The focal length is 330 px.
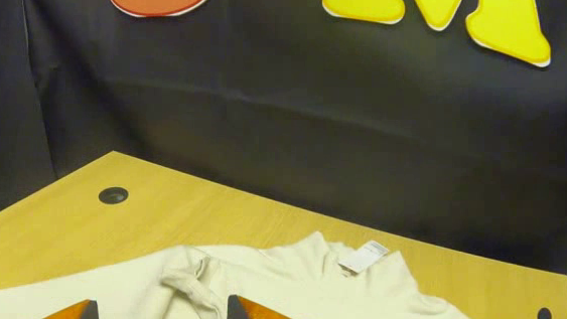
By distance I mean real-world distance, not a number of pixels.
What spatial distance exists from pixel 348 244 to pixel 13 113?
0.822 metres

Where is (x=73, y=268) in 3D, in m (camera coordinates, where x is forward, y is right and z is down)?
(0.345, -0.273, 0.173)

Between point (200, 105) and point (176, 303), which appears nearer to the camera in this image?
point (176, 303)

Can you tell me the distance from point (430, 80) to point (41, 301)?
61.4cm

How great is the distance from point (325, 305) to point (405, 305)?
0.381 feet

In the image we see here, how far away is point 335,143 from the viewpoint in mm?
514

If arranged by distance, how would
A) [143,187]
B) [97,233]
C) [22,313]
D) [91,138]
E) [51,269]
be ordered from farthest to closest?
1. [91,138]
2. [143,187]
3. [97,233]
4. [51,269]
5. [22,313]

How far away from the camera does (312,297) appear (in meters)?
0.377

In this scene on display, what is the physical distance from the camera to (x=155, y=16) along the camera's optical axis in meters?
0.506

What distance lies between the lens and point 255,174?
23.30 inches

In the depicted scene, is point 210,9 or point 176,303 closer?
point 176,303

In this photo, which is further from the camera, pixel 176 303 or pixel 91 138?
pixel 91 138

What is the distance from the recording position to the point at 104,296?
1.009 feet

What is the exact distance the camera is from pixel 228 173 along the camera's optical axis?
612mm

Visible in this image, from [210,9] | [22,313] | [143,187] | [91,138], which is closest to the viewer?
[22,313]

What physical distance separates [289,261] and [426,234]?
26.7 centimetres

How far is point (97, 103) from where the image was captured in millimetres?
638

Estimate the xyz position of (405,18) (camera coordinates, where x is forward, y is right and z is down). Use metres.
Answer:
(0.398, 0.193, -0.216)

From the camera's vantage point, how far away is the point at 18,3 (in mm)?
511

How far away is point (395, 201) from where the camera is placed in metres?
0.520

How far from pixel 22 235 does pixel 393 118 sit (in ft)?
2.024

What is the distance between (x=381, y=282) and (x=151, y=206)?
0.396 m

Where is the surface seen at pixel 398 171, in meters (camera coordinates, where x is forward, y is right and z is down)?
(0.498, 0.188, 0.020)
